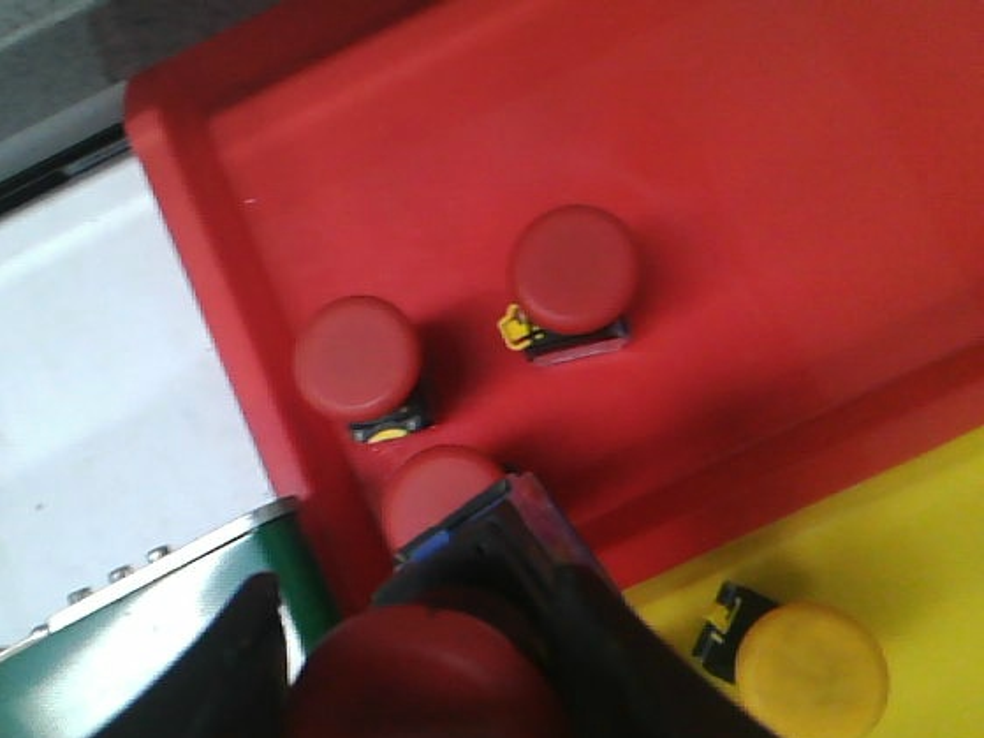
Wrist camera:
Prompt: If the image were rotated by four quarter turns, would the yellow button at [810, 670] sit on the right or left?
Response: right

Prompt: With a barrier placed midway between the red button at [574, 263] and the yellow button at [810, 670], which side of it in the image, left or right, would the arm reach to grab the red button at [574, 263]?
Response: left

Prompt: Rotating the image by a half turn, which half holds the red tray at [785, 157], right or left?
Response: left

Prompt: If you spun the picture half a turn, which of the yellow button at [810, 670] or the red button at [574, 263] would sit higher in the frame?
Response: the yellow button

